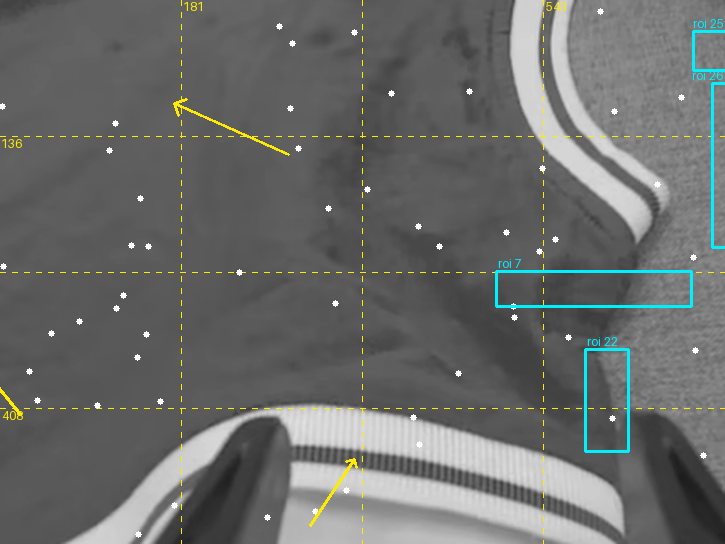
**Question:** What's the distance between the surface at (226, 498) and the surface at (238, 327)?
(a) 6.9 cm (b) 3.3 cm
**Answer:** a

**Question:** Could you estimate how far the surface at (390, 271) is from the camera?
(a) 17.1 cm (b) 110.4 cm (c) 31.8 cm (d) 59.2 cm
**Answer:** a

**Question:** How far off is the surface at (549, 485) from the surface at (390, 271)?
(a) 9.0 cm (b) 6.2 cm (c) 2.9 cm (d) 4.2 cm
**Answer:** b

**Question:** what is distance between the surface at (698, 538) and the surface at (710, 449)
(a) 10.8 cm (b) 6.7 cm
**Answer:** b

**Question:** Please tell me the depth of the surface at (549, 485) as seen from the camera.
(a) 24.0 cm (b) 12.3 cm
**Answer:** b

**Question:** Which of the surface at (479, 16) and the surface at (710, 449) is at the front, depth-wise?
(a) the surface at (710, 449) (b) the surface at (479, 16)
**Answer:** a

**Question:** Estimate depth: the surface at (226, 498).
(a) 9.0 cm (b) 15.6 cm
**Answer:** a

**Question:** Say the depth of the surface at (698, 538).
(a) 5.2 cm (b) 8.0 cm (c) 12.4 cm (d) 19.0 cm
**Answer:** b

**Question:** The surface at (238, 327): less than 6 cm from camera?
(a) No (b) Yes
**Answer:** a

